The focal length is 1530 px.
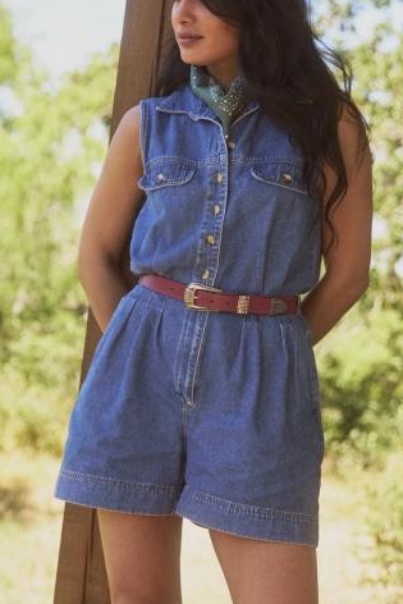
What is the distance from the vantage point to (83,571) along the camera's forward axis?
8.58 feet

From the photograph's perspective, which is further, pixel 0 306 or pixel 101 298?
pixel 0 306

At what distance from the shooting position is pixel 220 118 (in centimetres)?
232

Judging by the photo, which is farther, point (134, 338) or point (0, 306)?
point (0, 306)

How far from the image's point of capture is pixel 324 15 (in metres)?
11.3

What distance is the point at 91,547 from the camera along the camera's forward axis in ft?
8.57

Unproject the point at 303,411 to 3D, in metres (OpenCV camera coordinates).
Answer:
(0.15, 0.16, 2.30)

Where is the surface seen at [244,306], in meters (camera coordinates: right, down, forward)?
(0.06, 0.01, 2.28)

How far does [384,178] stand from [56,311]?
4175 mm

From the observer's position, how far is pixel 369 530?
28.7 feet

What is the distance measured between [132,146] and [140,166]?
34 millimetres

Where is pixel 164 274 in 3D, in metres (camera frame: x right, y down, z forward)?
(-0.06, -0.04, 2.32)

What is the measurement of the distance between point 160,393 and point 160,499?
16cm

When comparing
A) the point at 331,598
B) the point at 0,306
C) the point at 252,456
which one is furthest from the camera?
the point at 0,306

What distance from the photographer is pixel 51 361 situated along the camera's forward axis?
1347 centimetres

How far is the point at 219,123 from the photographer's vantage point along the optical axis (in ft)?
7.60

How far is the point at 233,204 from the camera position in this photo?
2.27m

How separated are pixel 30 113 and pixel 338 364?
15.4 ft

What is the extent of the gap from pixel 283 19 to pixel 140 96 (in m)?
0.36

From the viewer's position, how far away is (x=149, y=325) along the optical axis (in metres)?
2.31

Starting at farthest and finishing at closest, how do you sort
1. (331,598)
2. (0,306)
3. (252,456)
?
(0,306) → (331,598) → (252,456)

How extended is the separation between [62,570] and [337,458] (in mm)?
8990
